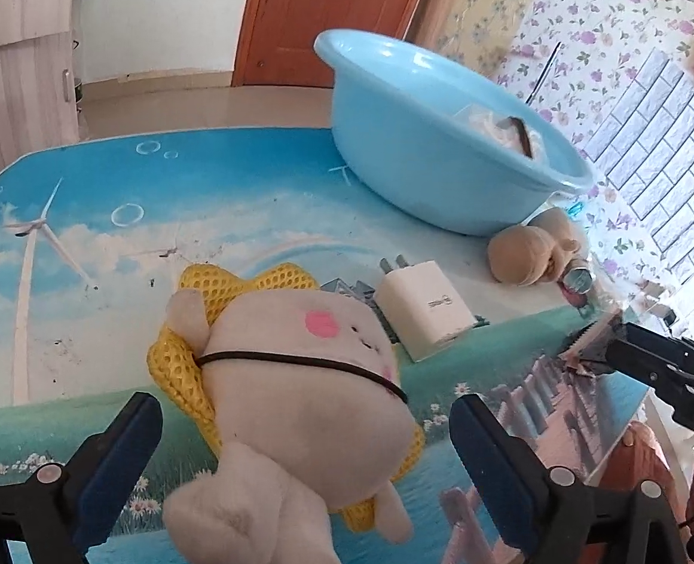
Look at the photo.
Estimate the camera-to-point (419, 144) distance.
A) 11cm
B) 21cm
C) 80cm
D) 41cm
B
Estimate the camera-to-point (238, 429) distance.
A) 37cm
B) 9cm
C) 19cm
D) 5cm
B
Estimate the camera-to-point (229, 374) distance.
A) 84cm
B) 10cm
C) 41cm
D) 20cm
B
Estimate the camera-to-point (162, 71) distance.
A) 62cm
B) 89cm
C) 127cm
C
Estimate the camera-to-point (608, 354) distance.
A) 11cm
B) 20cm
B
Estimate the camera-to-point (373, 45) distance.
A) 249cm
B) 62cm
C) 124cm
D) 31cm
D
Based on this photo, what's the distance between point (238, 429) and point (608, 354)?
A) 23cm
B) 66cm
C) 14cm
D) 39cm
A
